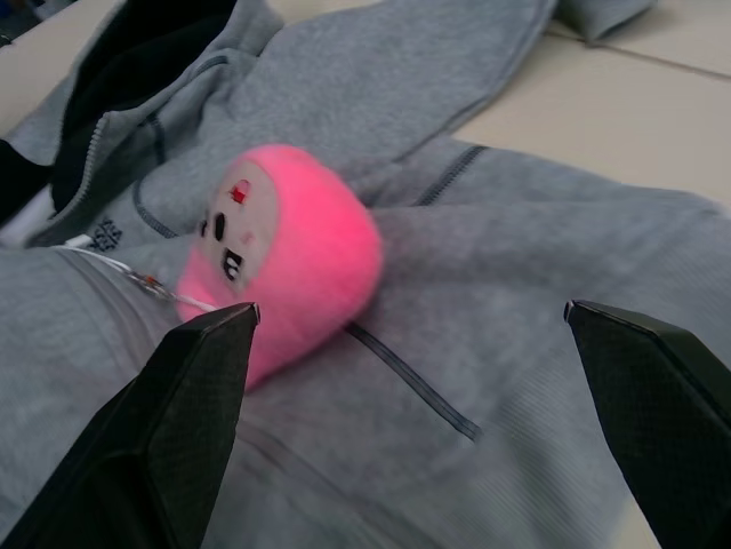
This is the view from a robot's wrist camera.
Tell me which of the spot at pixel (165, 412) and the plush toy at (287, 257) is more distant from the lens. the plush toy at (287, 257)
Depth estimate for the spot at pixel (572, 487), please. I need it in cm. ~12.8 centimetres
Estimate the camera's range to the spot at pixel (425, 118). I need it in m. ~0.233 metres
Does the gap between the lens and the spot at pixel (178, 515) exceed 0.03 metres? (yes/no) yes
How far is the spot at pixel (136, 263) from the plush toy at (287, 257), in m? ~0.111 metres
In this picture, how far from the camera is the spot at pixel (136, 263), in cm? ~21.5 centimetres
